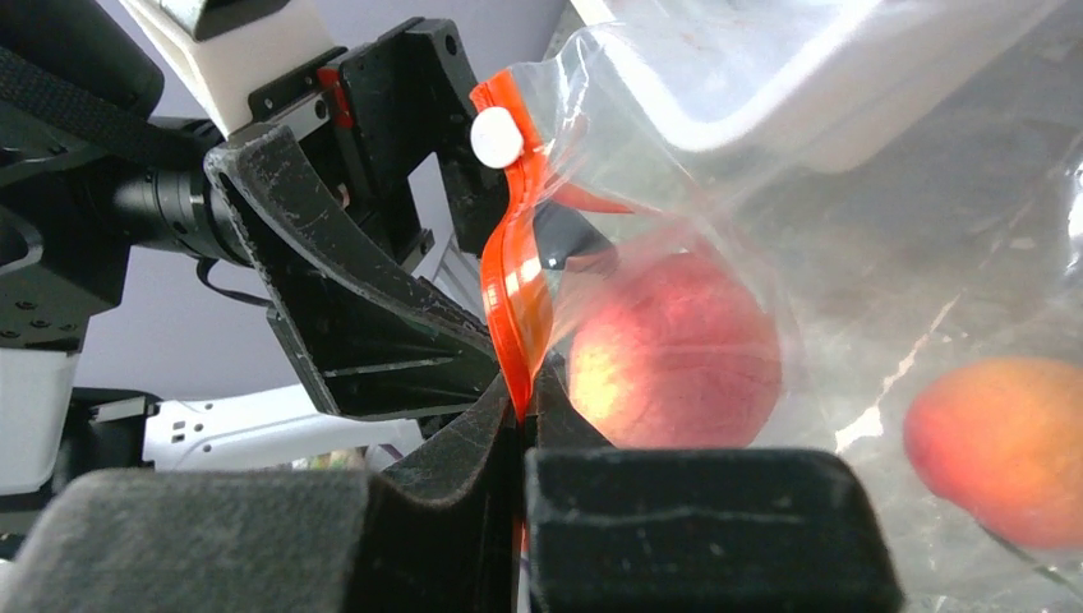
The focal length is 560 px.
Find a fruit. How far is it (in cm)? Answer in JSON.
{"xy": [1024, 396], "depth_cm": 26.9}
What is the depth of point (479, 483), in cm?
7.0
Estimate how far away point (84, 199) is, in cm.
20.6
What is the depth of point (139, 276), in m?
0.571
